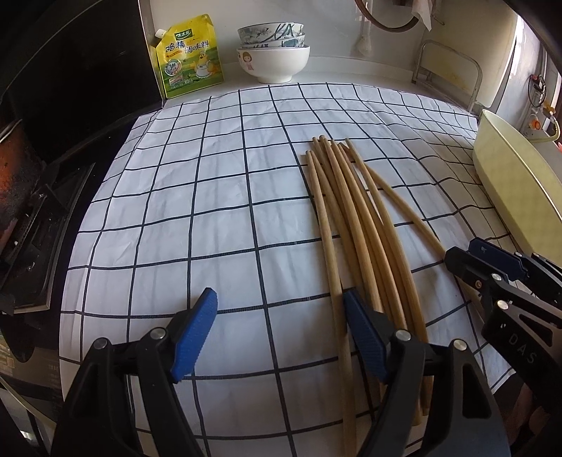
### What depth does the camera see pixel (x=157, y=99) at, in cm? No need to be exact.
I'd estimate 31 cm.

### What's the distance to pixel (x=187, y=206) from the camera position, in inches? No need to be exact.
It's 6 in away.

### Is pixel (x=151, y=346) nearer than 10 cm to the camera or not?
yes

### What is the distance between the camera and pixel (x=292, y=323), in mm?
Depth: 116 mm.

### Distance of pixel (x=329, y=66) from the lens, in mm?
393 mm from the camera.

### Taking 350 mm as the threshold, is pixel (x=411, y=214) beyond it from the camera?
no

